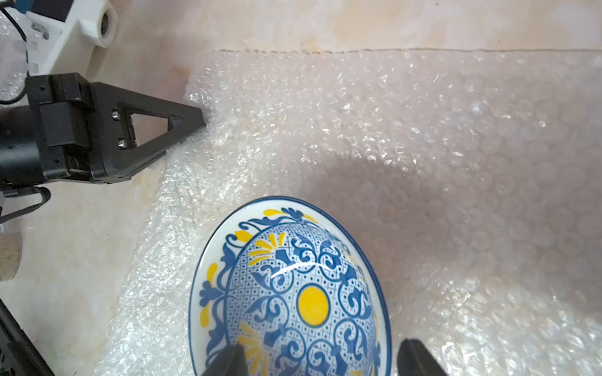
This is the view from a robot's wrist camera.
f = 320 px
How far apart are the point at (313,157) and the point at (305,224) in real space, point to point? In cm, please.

around 6.4 cm

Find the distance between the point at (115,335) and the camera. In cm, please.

around 33.3 cm

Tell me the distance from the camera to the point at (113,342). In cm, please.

around 33.4 cm

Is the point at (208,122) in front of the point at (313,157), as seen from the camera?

no

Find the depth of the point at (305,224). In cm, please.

around 17.8 cm

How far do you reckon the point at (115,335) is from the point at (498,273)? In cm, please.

around 35.0 cm

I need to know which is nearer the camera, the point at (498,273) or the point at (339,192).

the point at (498,273)

